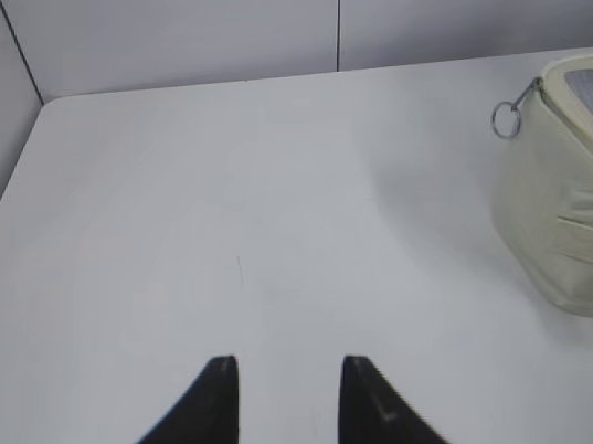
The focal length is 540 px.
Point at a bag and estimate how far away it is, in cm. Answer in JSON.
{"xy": [573, 211], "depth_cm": 36.8}
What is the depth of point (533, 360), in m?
0.400
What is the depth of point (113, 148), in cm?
61.7
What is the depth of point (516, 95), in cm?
64.7
